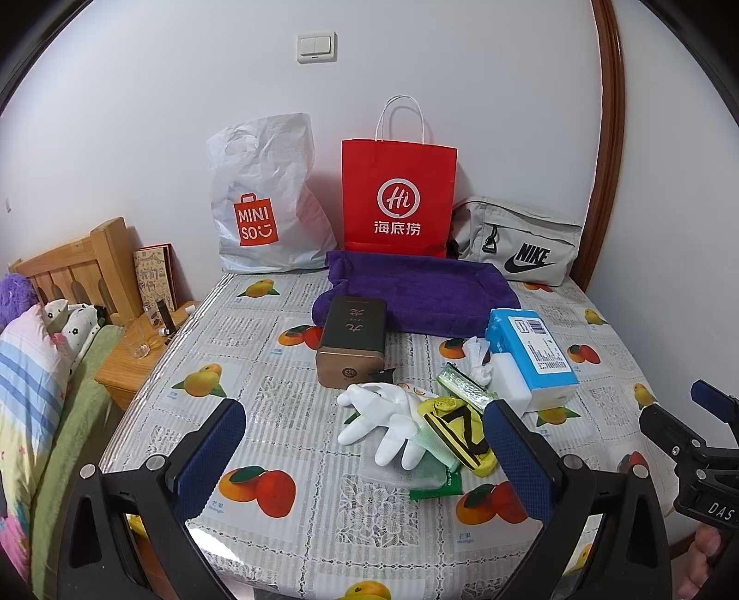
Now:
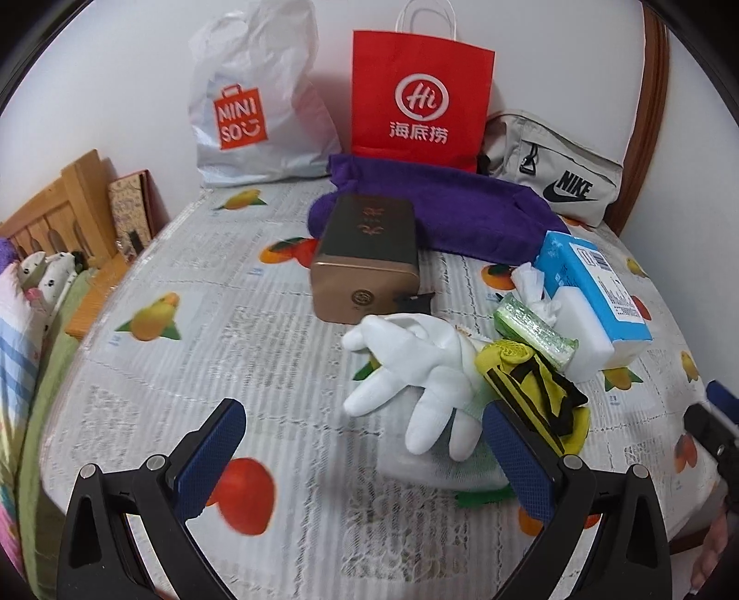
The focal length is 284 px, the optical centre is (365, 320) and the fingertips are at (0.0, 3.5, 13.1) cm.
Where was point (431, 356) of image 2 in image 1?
[390, 408]
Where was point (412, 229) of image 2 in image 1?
[382, 324]
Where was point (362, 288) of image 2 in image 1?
[349, 367]
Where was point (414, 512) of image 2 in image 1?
[381, 503]
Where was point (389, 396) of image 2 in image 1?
[364, 432]
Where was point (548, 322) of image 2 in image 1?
[482, 381]
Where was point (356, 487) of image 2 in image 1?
[345, 487]
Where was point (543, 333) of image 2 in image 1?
[470, 389]
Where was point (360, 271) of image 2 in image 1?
[346, 357]
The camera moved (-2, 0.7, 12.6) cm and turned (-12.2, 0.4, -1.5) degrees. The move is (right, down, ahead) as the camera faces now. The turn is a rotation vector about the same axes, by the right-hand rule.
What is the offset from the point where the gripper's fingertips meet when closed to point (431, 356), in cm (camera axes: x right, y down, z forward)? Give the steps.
In image 1: (390, 408)
Lens distortion: small
With the camera's turn undone = (390, 408) rotated by (12.2, -0.4, 1.5) degrees = (386, 345)
Shift in x = 386 - 431 = -45 px
Pixels from centre = 386 - 365 = 21 px
Depth = (focal length × move right - pixels from centre × move ahead) / shift = (284 × (-2) - 21 × 12.6) / (-45) = (-568 - 264.6) / (-45) = -832.6 / (-45) = 18.5 cm
Right of the camera = (x - centre x) × depth / focal length = (431 - 365) × 18.5 / 284 = 4.3 cm
Down from the camera = (y - centre y) × depth / focal length = (356 - 320) × 18.5 / 284 = 2.3 cm
Offset = (right, down, depth) - fingertips = (4.3, 2.3, 18.5) - (0.0, 3.5, 13.1) = (4.3, -1.2, 5.4) cm
Between the fingers? no
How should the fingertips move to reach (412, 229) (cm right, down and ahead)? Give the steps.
In image 1: (382, 324)
Lens distortion: too large to triangulate
Depth ≈ 23.2 cm
Right of the camera ≈ 4.0 cm
Down from the camera ≈ -7.8 cm
Offset = (right, down, depth) - fingertips = (4.0, -7.8, 23.2) - (0.0, 3.5, 13.1) = (4.0, -11.3, 10.1) cm
Between the fingers? no
